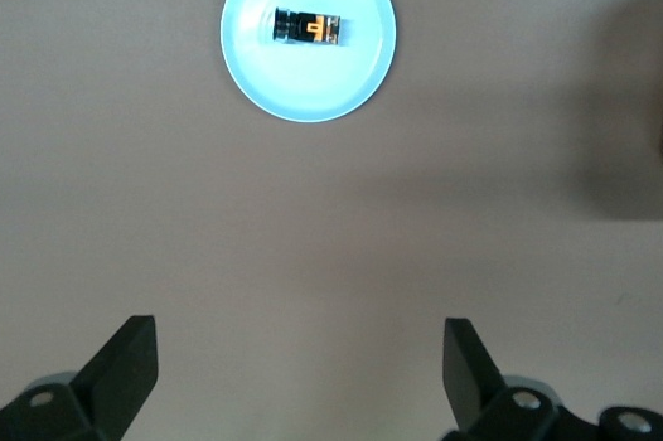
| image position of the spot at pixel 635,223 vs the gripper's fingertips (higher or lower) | higher |
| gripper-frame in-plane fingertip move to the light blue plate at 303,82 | 0.021m to the left; 0.115m up |
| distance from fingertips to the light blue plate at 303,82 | 0.403m |
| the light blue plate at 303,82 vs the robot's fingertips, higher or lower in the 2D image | higher |
